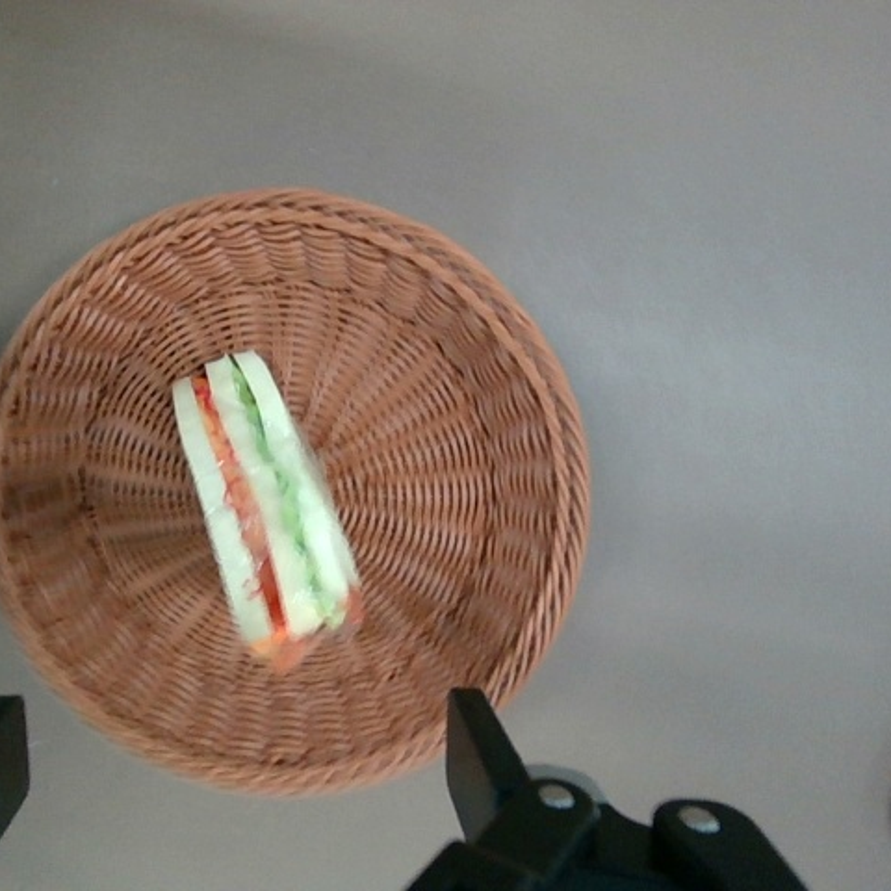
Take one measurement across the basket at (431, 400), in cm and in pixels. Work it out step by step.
True size ≈ 28.9 cm
Edges: (42, 674), (516, 307)
Apparent size = √((516 − 42)² + (674 − 307)²) = 599 px
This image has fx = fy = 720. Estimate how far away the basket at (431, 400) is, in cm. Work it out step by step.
Depth = focal length × true size ÷ apparent size = 720 × 28.9 ÷ 599 = 34.7 cm
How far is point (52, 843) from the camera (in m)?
0.429
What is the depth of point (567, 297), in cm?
37.6
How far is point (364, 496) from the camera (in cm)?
37.7
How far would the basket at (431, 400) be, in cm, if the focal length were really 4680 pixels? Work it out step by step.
Depth = focal length × true size ÷ apparent size = 4680 × 28.9 ÷ 599 = 225.8 cm
